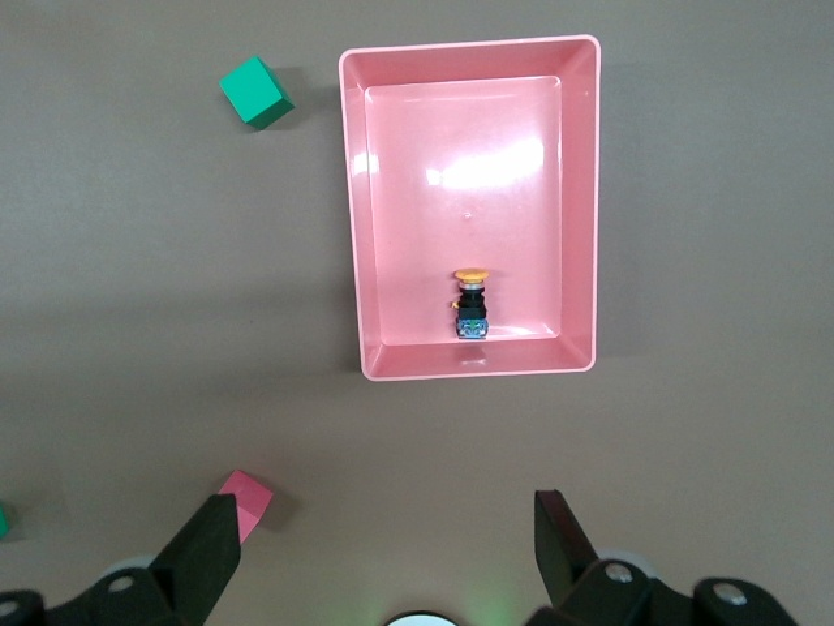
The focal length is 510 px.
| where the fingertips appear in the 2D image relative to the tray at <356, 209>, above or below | below |
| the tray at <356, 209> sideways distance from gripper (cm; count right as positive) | -5.0 |
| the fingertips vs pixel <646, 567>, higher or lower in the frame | higher |
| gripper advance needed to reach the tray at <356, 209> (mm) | 368 |
